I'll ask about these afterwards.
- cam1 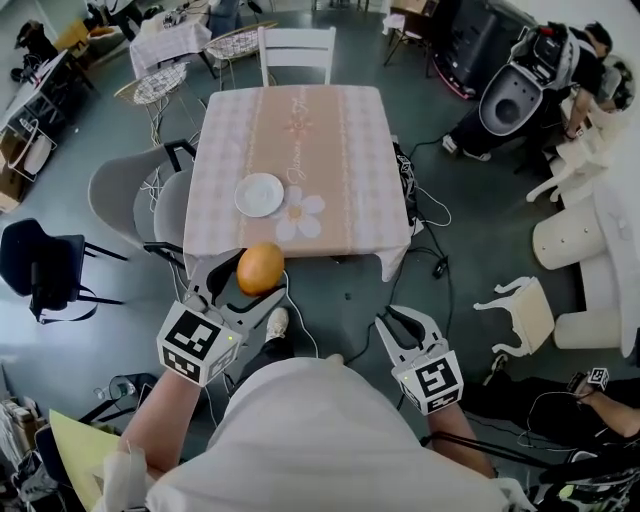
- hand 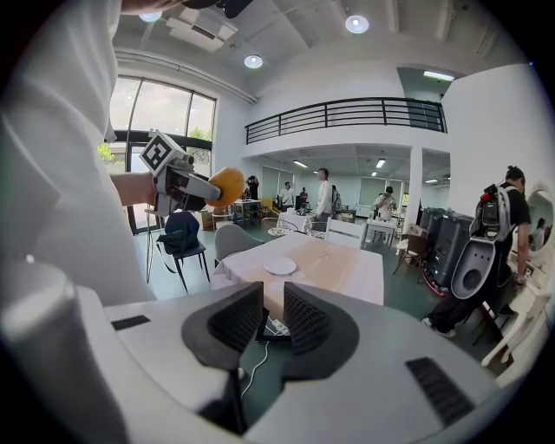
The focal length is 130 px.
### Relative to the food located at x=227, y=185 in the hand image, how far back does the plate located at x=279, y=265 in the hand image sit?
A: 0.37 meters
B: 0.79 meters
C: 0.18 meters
A

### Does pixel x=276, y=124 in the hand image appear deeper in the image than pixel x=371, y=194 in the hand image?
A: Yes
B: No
B

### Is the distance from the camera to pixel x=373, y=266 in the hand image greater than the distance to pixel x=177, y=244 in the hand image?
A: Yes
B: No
B

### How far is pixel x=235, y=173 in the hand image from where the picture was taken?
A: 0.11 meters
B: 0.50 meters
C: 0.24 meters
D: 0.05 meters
C

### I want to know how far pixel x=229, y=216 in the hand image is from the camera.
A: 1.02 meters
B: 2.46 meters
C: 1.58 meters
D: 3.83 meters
D

